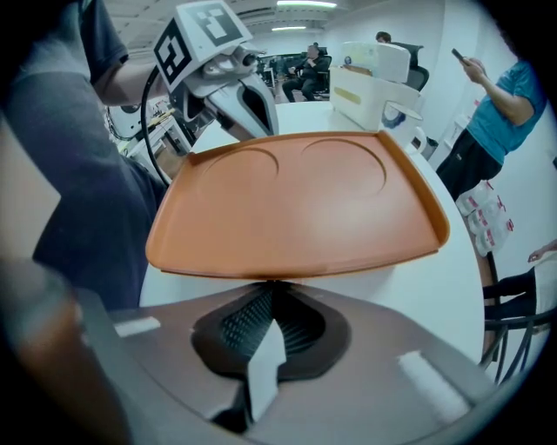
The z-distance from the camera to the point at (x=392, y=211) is 80 mm.
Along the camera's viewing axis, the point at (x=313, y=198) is 95 mm out.
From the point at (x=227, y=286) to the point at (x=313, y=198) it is 135 mm.
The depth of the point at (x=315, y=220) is 87 mm.
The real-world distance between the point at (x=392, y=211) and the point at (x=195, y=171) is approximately 196 mm.
